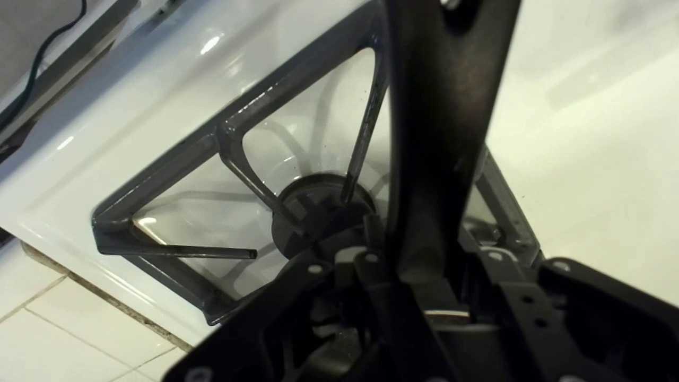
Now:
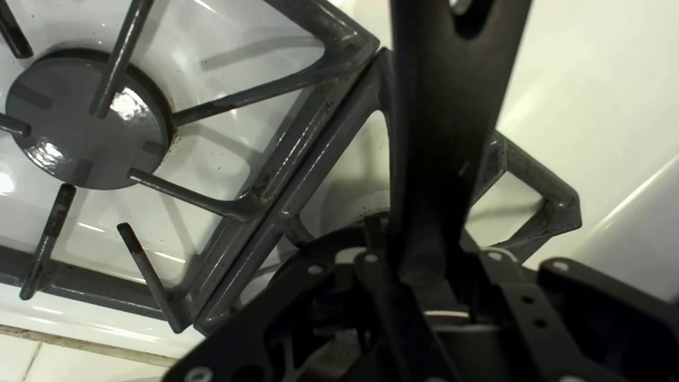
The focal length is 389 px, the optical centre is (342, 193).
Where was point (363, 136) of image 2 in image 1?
hidden
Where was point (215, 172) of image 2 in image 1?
hidden
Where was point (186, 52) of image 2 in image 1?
hidden
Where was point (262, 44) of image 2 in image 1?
hidden
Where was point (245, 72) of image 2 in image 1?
hidden
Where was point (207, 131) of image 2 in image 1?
hidden
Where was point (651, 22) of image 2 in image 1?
out of view
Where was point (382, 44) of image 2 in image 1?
[539, 246]
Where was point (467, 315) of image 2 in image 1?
on the gripper
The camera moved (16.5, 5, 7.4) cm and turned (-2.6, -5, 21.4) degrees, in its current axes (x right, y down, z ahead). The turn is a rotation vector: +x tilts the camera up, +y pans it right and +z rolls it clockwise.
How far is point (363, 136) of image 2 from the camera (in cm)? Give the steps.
Same point in image 1: hidden, so can't triangulate
Depth: about 28.2 cm
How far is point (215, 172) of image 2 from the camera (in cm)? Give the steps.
Same point in image 1: hidden, so can't triangulate
Depth: about 28.2 cm
